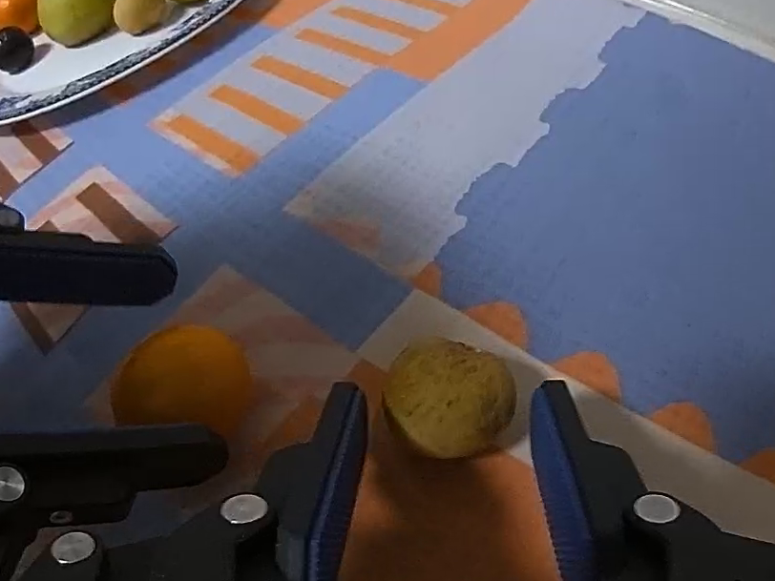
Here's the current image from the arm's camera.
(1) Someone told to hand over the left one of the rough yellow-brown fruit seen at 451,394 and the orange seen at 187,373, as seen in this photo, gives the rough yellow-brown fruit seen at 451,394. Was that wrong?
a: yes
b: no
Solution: a: yes
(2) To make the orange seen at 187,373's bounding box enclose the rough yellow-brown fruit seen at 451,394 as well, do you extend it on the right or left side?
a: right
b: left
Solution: a: right
